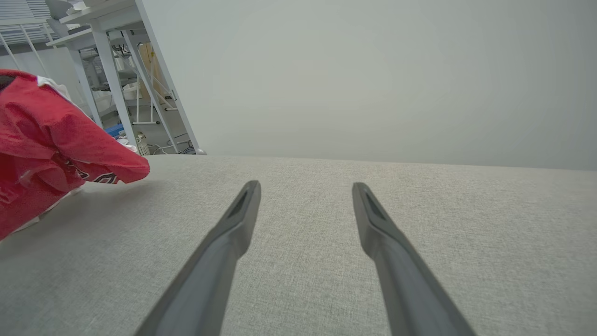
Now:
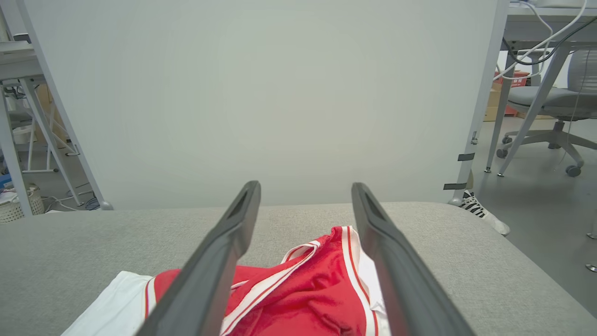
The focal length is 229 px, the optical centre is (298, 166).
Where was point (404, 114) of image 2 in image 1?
out of view
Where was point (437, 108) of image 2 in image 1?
out of view
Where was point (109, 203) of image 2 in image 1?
[203, 150]
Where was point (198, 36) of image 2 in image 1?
out of view
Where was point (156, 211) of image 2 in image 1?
[254, 158]
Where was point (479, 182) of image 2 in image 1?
out of view
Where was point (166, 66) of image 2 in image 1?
out of view
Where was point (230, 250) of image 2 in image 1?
on the gripper
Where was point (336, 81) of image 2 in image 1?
out of view
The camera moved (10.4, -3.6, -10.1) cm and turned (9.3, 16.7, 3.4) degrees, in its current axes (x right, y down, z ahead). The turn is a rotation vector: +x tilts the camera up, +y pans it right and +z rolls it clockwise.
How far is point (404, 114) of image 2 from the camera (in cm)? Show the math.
Match in image 1: out of view, so can't triangulate
Depth by eye ~ 60.1 cm
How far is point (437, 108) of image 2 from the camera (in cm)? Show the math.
Match in image 1: out of view, so can't triangulate
Depth by eye ~ 58.8 cm
